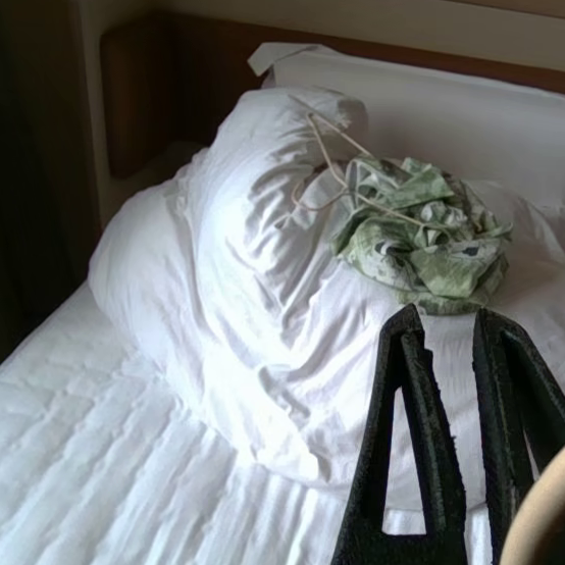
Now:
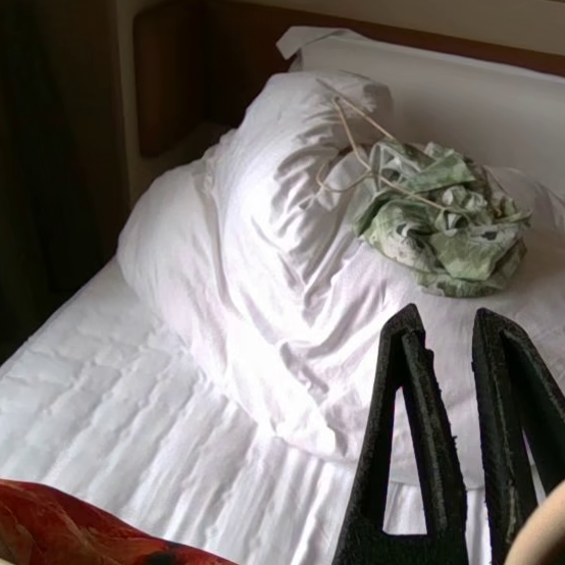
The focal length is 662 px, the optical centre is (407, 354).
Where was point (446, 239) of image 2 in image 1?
[426, 256]
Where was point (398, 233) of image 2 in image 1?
[377, 251]
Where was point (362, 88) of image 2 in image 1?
[336, 103]
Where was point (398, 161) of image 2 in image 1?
[375, 177]
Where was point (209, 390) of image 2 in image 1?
[186, 417]
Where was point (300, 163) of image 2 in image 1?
[274, 182]
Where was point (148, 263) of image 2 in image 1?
[120, 287]
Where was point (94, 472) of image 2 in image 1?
[67, 508]
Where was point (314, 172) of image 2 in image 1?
[289, 191]
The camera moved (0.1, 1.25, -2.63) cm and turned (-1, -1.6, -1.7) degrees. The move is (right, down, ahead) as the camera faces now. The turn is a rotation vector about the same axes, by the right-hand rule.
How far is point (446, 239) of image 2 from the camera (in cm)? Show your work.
Same point in image 1: (426, 256)
Lens distortion: small
Without the rotation = (426, 256) rotated by (1, 1.6, 1.7) degrees = (448, 245)
Parallax in y = 245 - 239 = 6 px, too small to triangulate
Depth ≈ 94.9 cm
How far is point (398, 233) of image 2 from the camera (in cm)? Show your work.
Same point in image 1: (377, 251)
Lens distortion: small
Without the rotation = (377, 251) rotated by (1, 1.6, 1.7) degrees = (399, 239)
Parallax in y = 239 - 233 = 6 px, too small to triangulate
Depth ≈ 93.7 cm
